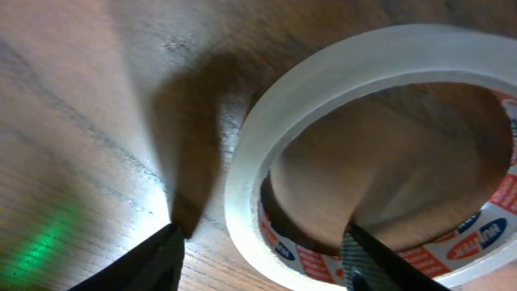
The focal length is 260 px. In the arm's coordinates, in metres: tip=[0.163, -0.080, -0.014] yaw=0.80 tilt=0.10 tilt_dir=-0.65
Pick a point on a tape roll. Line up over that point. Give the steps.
Tape roll: at (397, 56)
Where the gripper would land: (257, 238)
Gap right in the image ~ 0.028 m
Gap up in the image ~ 0.066 m
Image right, in the arm's axes = (cos(yaw), sin(yaw)) = (cos(0.80), sin(0.80)) = (0.697, 0.717)
Image up, in the arm's axes = (-sin(yaw), cos(yaw)) = (-0.717, 0.697)
Move = gap right * image right + gap up * image up = 0.028 * (0.697, 0.717) + 0.066 * (-0.717, 0.697) = (-0.028, 0.066) m
Target = tip + move = (0.163, -0.080) + (-0.028, 0.066) = (0.135, -0.014) m
Distance to move = sqrt((-0.028)**2 + 0.066**2) = 0.072 m
Lined up to begin with (within 0.02 m)? 0.072 >= 0.02, so no
